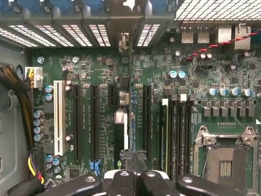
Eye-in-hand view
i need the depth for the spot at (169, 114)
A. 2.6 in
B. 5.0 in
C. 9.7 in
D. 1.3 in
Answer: C. 9.7 in
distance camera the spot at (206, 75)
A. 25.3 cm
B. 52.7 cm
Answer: A. 25.3 cm
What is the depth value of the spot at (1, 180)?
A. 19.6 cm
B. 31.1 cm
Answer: A. 19.6 cm
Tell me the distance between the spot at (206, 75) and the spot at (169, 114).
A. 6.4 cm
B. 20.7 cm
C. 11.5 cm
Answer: A. 6.4 cm
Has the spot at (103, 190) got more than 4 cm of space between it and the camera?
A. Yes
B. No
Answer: A. Yes
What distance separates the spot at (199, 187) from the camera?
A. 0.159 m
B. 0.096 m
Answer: B. 0.096 m
